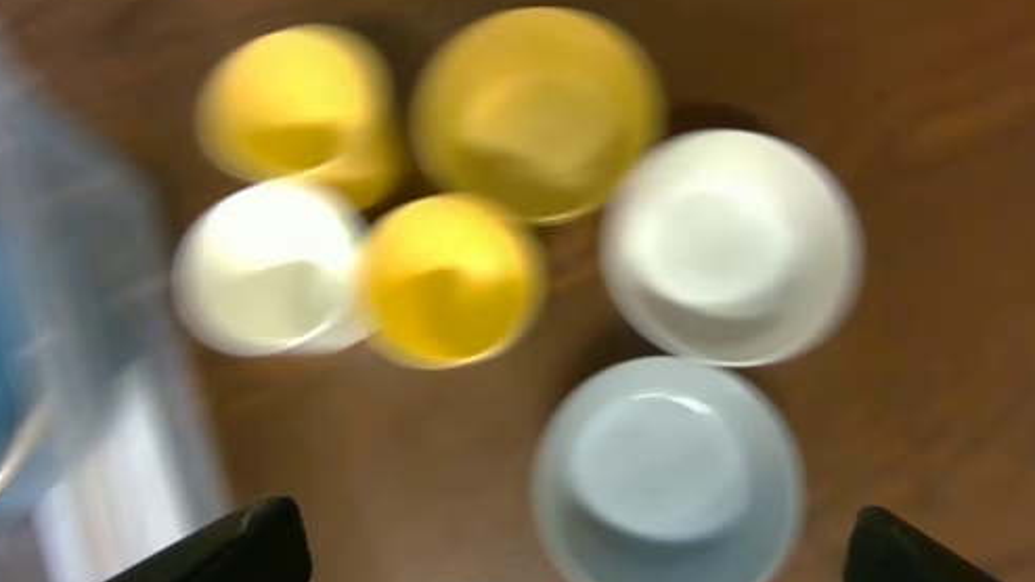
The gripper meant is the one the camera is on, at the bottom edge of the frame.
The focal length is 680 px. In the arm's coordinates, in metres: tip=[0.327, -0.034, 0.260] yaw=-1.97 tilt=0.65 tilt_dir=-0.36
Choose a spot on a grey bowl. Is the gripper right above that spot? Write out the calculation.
Grey bowl: at (667, 580)
Going straight down, the gripper lands at: (584, 486)
Gap right in the image ≈ 0.041 m
Gap up in the image ≈ -0.043 m
Image right, in the arm's axes = (cos(yaw), sin(yaw)) = (cos(-1.97), sin(-1.97)) = (-0.389, -0.921)
Image up, in the arm's axes = (-sin(yaw), cos(yaw)) = (0.921, -0.389)
Move = gap right × image right + gap up × image up = 0.041 × (-0.389, -0.921) + (-0.043) × (0.921, -0.389) = (-0.056, -0.021) m
New position = tip + move = (0.327, -0.034) + (-0.056, -0.021) = (0.271, -0.055) m
Length of the move = √((-0.056)² + (-0.021)²) = 0.060 m
Lined up (within 0.02 m)? 0.060 ≥ 0.02, so no
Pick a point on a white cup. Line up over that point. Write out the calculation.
White cup: at (267, 256)
Going straight down, the gripper lands at: (584, 486)
Gap right in the image ≈ -0.158 m
Gap up in the image ≈ 0.112 m
Image right, in the arm's axes = (cos(yaw), sin(yaw)) = (cos(-1.97), sin(-1.97)) = (-0.389, -0.921)
Image up, in the arm's axes = (-sin(yaw), cos(yaw)) = (0.921, -0.389)
Move = gap right × image right + gap up × image up = -0.158 × (-0.389, -0.921) + 0.112 × (0.921, -0.389) = (0.165, 0.102) m
New position = tip + move = (0.327, -0.034) + (0.165, 0.102) = (0.492, 0.068) m
Length of the move = √(0.165² + 0.102²) = 0.194 m
Lined up to begin with (within 0.02 m)? 0.194 ≥ 0.02, so no
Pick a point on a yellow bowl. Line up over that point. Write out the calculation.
Yellow bowl: at (537, 99)
Going straight down, the gripper lands at: (584, 486)
Gap right in the image ≈ -0.027 m
Gap up in the image ≈ 0.220 m
Image right, in the arm's axes = (cos(yaw), sin(yaw)) = (cos(-1.97), sin(-1.97)) = (-0.389, -0.921)
Image up, in the arm's axes = (-sin(yaw), cos(yaw)) = (0.921, -0.389)
Move = gap right × image right + gap up × image up = -0.027 × (-0.389, -0.921) + 0.220 × (0.921, -0.389) = (0.213, -0.061) m
New position = tip + move = (0.327, -0.034) + (0.213, -0.061) = (0.540, -0.095) m
Length of the move = √(0.213² + (-0.061)²) = 0.222 m
Lined up to begin with (within 0.02 m)? 0.222 ≥ 0.02, so no
